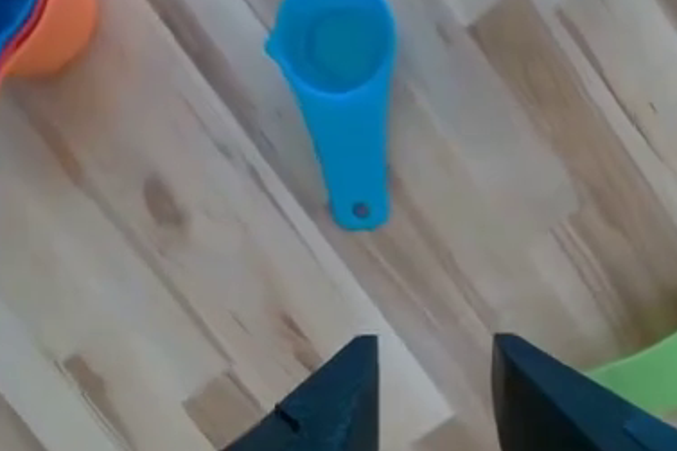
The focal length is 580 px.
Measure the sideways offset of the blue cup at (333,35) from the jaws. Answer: 40 mm left
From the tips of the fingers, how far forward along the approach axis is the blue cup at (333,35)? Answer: roughly 234 mm
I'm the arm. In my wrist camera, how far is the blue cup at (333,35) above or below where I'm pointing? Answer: 59 mm up
